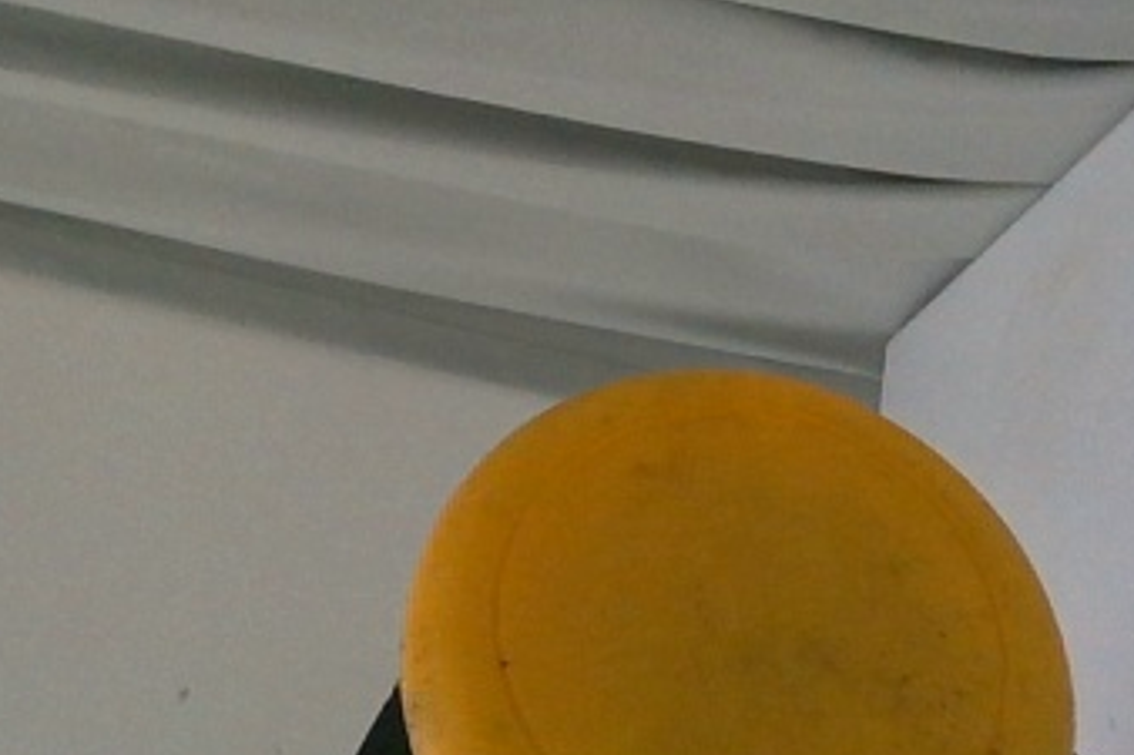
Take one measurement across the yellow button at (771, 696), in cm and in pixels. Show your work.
Real size ≈ 3.6 cm
Edges: (404, 696), (1068, 696)
Size in pixels = 1068 - 404 = 664 px
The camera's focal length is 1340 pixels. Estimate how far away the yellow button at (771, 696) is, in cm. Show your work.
Distance = focal length * real size / size in pixels = 1340 * 3.6 / 664 = 7.3 cm
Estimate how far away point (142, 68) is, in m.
0.677
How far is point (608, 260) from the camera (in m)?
0.823
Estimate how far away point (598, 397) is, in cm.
8.0
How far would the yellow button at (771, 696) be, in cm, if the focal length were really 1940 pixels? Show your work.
Distance = focal length * real size / size in pixels = 1940 * 3.6 / 664 = 10.5 cm
